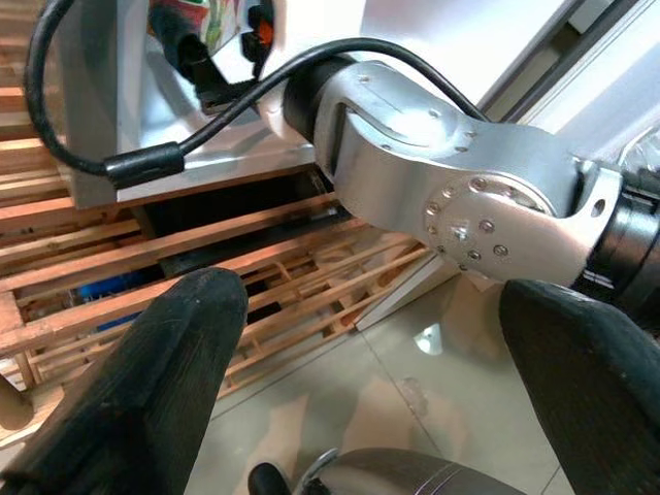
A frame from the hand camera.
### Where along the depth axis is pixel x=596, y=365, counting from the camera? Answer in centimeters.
7

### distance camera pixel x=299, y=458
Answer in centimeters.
78

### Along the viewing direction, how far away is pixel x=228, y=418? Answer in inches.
30

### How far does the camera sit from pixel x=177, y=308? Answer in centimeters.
7

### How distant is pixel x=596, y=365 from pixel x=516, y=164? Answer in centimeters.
10

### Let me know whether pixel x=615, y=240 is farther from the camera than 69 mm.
Yes

